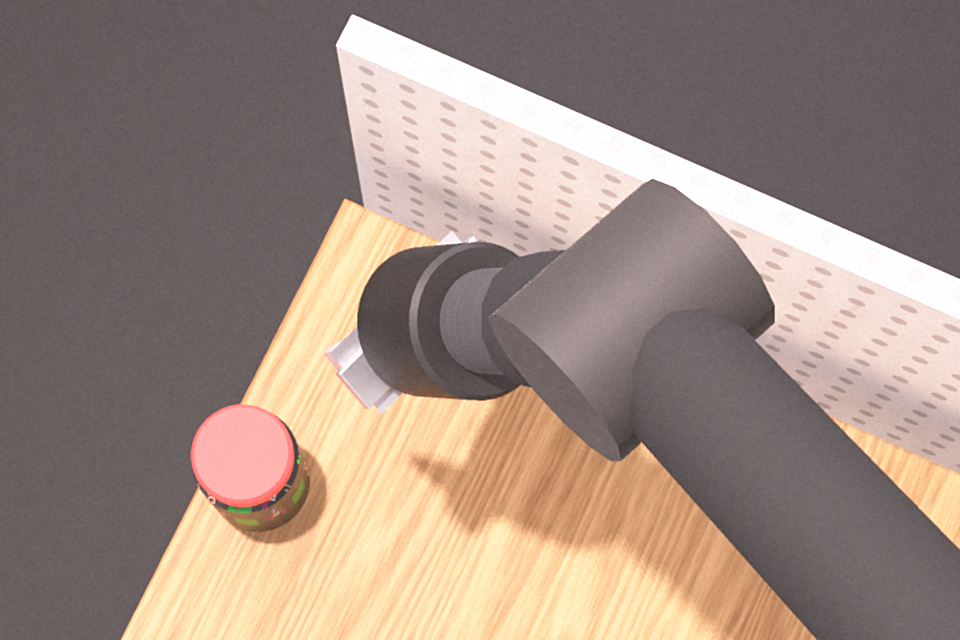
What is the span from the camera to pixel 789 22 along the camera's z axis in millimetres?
1925

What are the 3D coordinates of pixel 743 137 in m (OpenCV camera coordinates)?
(0.265, -0.183, 1.894)

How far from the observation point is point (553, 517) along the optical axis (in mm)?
1136

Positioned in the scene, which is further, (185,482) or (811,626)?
(185,482)

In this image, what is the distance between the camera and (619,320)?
69.7 centimetres

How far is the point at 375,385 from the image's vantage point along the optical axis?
0.881 metres

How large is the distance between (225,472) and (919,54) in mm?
1113

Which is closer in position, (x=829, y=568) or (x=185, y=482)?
(x=829, y=568)

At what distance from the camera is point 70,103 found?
1.898 meters

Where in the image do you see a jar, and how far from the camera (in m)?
(250, 468), 1.042 m

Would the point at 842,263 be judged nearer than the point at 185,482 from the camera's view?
Yes

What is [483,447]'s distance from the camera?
1146 millimetres

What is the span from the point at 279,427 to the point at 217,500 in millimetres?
55

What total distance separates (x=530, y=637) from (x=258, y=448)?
206 mm

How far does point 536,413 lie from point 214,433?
0.690 ft

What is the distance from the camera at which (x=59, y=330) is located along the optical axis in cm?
183.9

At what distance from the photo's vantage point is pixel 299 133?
1892 millimetres

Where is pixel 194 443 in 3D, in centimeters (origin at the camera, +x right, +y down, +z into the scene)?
(-15.9, 6.9, 104.6)
